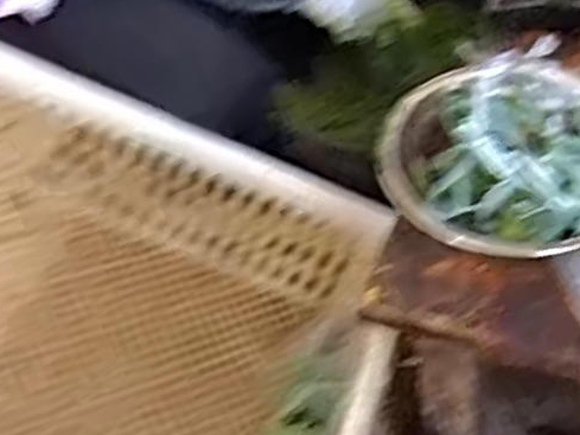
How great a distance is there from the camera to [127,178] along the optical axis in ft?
2.88

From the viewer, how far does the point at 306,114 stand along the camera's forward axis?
3.296 ft

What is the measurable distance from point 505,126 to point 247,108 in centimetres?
32.2

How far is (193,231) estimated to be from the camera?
0.91 meters

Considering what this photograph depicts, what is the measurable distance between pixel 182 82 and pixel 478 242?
37.3cm

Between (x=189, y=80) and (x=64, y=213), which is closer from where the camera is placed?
(x=189, y=80)

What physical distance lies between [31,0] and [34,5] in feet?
0.17

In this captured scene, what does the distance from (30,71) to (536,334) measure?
0.47 meters

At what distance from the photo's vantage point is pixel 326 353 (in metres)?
0.79

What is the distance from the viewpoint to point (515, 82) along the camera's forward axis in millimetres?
688

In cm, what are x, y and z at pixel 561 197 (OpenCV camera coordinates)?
(18.0, -1.3, 59.4)

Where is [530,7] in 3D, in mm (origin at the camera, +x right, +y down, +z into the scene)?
(218, -191, 810)

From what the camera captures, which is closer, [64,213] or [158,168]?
[158,168]

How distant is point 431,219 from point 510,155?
0.227 ft

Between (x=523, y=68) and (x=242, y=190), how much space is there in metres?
0.28

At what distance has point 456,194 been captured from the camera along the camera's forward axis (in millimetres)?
601

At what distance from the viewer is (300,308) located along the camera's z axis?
944mm

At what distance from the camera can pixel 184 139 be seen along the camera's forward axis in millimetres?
820

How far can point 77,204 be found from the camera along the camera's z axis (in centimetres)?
94.0

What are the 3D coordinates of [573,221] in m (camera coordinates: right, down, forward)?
(0.189, 0.003, 0.597)
